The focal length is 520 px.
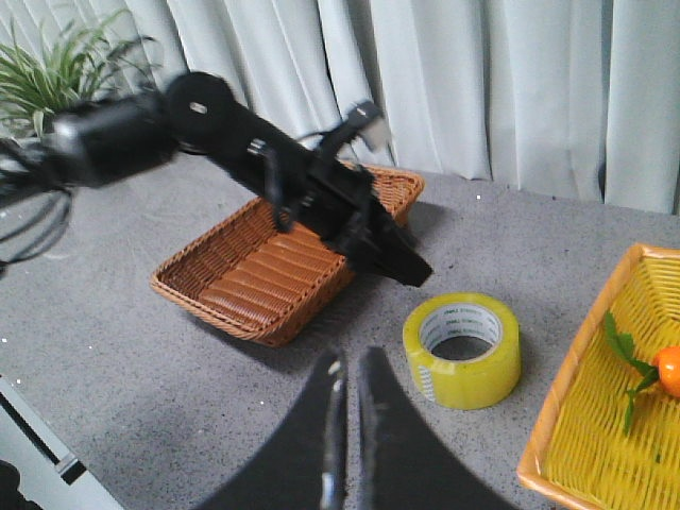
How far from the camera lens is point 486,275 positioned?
63.4 cm

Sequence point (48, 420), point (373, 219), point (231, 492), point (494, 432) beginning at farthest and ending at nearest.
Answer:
point (48, 420), point (494, 432), point (373, 219), point (231, 492)

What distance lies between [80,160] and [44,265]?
67.1 centimetres

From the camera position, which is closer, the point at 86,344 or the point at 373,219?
the point at 373,219

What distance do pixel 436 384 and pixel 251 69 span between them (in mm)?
739

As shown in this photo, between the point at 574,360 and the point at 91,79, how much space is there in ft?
3.726

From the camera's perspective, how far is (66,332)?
0.752 metres

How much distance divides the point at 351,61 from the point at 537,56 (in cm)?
30.2

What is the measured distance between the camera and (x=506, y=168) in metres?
0.767

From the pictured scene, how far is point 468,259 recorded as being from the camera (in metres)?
0.666

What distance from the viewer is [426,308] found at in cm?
54.8

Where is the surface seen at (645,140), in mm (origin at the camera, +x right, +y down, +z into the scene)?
(346, -118, 602)

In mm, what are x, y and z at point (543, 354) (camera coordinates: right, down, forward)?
(199, 110, 522)

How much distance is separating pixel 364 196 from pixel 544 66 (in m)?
0.324

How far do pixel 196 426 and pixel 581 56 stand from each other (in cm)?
58.2

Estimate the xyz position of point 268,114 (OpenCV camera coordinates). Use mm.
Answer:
(-153, -262, 1050)

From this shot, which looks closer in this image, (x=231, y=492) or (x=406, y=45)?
(x=231, y=492)

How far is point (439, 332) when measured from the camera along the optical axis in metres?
0.562

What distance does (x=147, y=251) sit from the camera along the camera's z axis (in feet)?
2.896

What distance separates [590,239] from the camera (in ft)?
2.092

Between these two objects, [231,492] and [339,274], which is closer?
[231,492]

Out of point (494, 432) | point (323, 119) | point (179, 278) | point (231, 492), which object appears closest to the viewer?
point (231, 492)

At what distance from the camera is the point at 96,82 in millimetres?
1157
